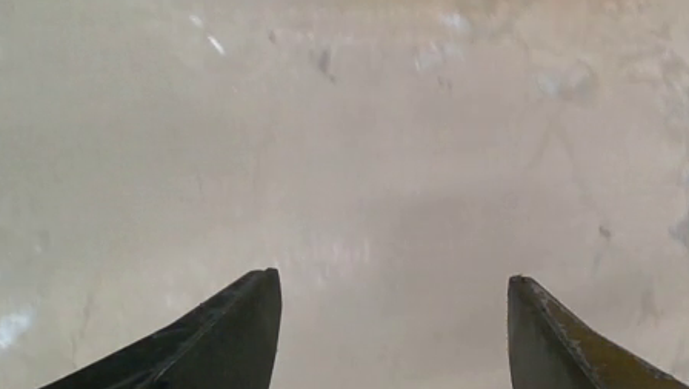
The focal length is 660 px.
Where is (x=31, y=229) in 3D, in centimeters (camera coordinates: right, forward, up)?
(-13.8, 31.4, -1.6)

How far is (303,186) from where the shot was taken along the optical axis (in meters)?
0.352

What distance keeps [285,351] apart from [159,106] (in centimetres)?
14.7

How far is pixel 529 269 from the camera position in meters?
0.416

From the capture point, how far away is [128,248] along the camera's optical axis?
1.083 ft

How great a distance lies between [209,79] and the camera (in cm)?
32.3

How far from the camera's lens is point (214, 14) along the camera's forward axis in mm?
316

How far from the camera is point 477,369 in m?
0.422

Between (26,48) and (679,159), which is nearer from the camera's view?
(26,48)

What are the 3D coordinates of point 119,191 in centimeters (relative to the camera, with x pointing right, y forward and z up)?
(-10.3, 32.2, 0.2)

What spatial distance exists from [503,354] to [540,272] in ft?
0.192

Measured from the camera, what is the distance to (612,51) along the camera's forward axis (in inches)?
15.67

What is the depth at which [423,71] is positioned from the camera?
1.177 feet

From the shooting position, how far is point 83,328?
0.332m

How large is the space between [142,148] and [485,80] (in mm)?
187

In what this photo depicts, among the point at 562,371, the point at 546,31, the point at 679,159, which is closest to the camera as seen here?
the point at 562,371

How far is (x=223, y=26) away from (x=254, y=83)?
0.030 m

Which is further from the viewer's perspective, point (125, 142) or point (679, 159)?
point (679, 159)

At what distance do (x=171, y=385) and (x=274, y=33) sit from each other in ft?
0.858

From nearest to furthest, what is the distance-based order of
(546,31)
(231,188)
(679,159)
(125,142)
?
(125,142), (231,188), (546,31), (679,159)

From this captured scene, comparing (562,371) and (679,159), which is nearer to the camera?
(562,371)

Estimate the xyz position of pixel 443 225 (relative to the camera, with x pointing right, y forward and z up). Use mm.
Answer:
(59, 386, -18)

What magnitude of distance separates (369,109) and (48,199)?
15.8cm
